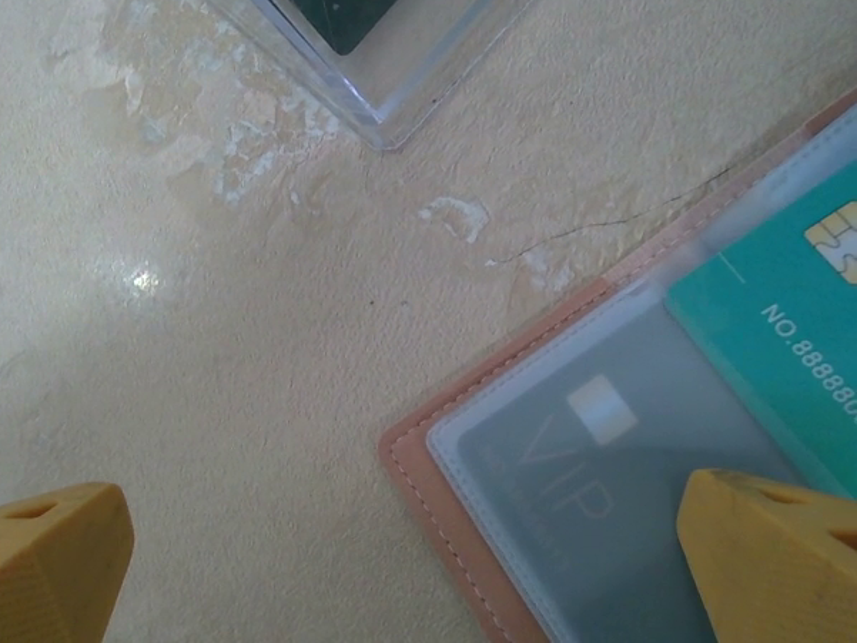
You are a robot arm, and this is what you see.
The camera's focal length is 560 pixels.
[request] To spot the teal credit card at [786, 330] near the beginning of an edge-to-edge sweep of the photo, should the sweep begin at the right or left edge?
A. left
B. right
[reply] B
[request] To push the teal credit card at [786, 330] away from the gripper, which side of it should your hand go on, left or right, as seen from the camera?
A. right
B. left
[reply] B
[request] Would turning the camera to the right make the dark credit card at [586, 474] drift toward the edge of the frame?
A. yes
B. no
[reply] B
